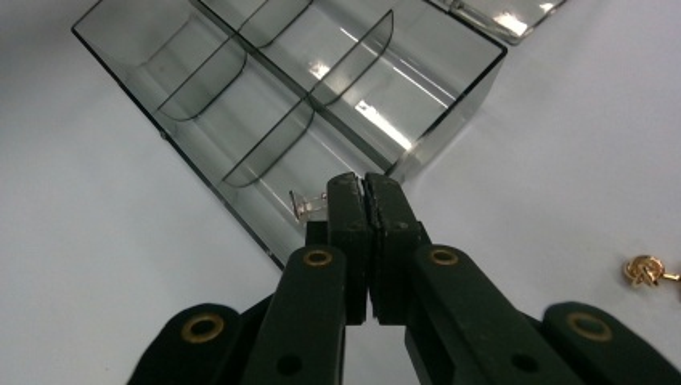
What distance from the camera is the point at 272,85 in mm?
202

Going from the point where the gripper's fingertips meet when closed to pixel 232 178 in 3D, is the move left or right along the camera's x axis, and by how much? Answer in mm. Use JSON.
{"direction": "left", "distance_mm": 62}

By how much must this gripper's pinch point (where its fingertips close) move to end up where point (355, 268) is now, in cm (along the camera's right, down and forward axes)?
(-0.5, 1.1, -3.4)

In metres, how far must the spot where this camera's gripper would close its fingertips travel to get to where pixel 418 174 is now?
0.071

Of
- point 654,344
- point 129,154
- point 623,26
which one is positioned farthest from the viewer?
point 129,154

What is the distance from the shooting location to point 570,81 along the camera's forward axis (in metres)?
0.170

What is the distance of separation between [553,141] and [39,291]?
293 millimetres

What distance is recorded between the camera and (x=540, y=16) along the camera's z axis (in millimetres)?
181

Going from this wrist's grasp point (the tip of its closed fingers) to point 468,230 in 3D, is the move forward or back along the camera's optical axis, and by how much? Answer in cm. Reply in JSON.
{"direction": "forward", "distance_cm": 5.1}

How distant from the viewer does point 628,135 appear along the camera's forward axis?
0.159 metres

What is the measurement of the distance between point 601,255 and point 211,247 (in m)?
0.187

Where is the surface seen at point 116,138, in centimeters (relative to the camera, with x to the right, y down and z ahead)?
(-14.1, -3.4, 22.0)

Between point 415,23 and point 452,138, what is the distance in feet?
0.230

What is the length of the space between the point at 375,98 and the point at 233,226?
0.338 ft

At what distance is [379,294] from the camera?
0.079m

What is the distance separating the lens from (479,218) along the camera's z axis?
16.4cm

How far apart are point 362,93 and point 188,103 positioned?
0.098 m

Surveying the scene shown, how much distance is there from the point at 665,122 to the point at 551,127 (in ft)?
0.153

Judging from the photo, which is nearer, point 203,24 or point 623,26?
point 623,26

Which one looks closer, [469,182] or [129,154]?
[469,182]

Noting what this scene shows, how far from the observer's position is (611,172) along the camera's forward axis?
0.157m

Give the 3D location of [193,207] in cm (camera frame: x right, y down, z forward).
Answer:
(-8.3, 0.9, 19.7)

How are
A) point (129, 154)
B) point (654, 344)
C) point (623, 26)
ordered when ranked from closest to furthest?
point (654, 344) → point (623, 26) → point (129, 154)

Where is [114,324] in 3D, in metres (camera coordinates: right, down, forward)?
(-0.123, 0.073, 0.189)

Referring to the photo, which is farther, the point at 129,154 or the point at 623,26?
the point at 129,154

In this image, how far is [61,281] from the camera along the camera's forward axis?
0.666ft

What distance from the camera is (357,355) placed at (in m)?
0.160
